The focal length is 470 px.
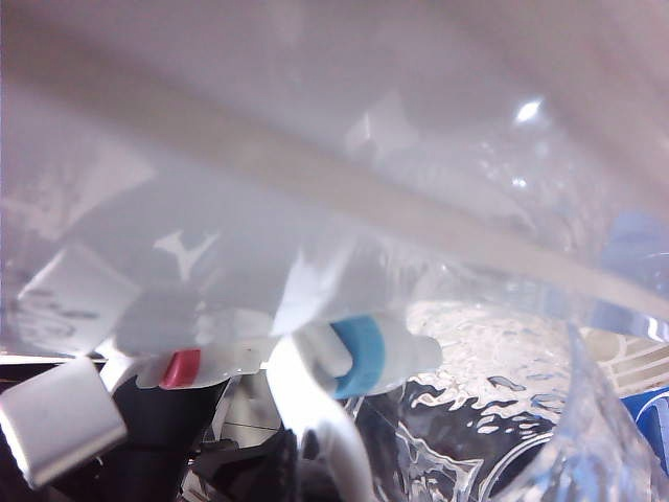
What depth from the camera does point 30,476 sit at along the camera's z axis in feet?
0.346

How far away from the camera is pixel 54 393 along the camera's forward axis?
0.115 meters

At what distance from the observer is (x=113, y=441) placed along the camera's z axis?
11.9 cm

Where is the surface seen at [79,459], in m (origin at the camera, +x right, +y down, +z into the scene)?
(-0.062, 0.050, 0.113)

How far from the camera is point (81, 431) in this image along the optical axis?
114mm

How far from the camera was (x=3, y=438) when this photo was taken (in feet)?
0.358

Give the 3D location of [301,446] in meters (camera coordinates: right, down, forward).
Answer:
(-0.007, 0.036, 0.087)

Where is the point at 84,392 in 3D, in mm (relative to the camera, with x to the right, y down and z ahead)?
(-64, 36, 119)

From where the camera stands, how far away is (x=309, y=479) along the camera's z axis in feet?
0.259

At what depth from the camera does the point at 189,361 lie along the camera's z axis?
20.2cm

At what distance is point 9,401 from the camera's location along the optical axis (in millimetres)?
109

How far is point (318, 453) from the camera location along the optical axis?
86 millimetres
